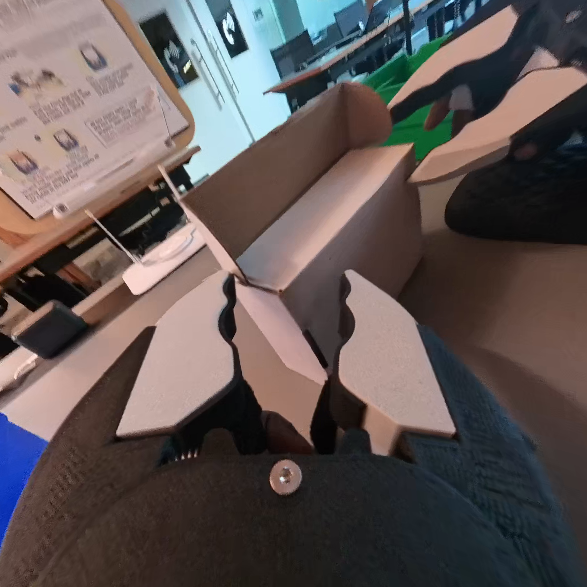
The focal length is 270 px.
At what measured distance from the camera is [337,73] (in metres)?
2.109

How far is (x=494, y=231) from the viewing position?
0.232m

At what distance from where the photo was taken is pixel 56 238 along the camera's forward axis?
1.308 metres

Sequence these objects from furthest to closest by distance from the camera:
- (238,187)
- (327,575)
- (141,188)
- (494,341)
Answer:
(141,188) → (494,341) → (238,187) → (327,575)

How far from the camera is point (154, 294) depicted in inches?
17.29

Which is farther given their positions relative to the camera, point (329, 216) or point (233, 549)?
point (329, 216)

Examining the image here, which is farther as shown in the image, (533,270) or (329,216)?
(533,270)

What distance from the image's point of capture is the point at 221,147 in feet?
14.836

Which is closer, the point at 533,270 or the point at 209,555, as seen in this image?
the point at 209,555

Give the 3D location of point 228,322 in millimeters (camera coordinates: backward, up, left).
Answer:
(-99, -10, 24)

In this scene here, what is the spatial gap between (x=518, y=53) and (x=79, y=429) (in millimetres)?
287

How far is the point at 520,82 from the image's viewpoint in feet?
0.511

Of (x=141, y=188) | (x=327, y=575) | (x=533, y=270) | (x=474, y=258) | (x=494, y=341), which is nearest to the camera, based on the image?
(x=327, y=575)

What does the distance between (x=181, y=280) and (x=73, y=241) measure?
1.496 metres

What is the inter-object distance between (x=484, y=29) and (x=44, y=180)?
0.529 meters

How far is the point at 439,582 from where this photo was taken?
3.9 cm

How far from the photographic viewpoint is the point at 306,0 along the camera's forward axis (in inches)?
166.91

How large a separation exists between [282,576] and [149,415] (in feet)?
0.139

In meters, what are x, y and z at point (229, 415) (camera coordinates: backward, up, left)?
(-0.072, -0.032, 0.017)

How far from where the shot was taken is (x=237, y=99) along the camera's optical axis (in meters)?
4.479

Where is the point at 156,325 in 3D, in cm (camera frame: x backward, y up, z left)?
(-9.2, -1.1, 4.7)

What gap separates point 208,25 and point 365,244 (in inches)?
220.75

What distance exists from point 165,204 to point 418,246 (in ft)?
7.138
